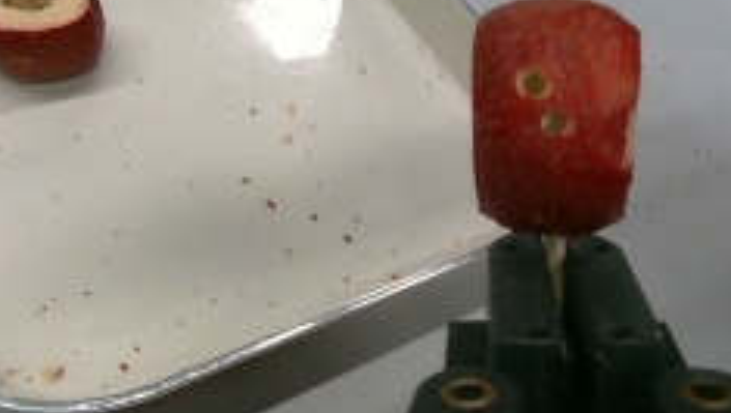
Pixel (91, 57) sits 17.6 centimeters from the camera.
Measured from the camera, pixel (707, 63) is 25.2 centimeters away.
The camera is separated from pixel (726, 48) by 26.3 centimeters.
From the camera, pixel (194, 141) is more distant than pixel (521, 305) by 9.6 centimeters.
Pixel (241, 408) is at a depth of 13.7 centimeters.
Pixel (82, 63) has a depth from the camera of 17.5 centimeters.
